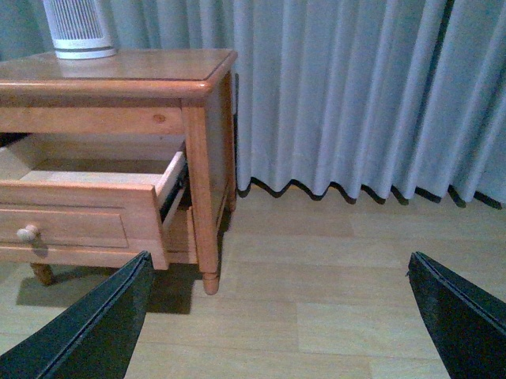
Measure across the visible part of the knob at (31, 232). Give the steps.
Physical size ≈ 2.7 cm
Edge pixels: (20, 238), (38, 229)
Size in pixels = √((38 - 20)² + (238 - 229)²) = 20 px
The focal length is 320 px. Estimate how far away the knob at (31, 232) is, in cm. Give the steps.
Depth = focal length × physical size / size in pixels = 320 × 2.7 / 20 = 43.2 cm
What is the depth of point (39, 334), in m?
0.066
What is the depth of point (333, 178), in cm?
112.7
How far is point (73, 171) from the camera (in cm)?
62.5
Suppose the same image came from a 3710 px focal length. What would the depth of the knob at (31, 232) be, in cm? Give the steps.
Depth = focal length × physical size / size in pixels = 3710 × 2.7 / 20 = 500.9 cm
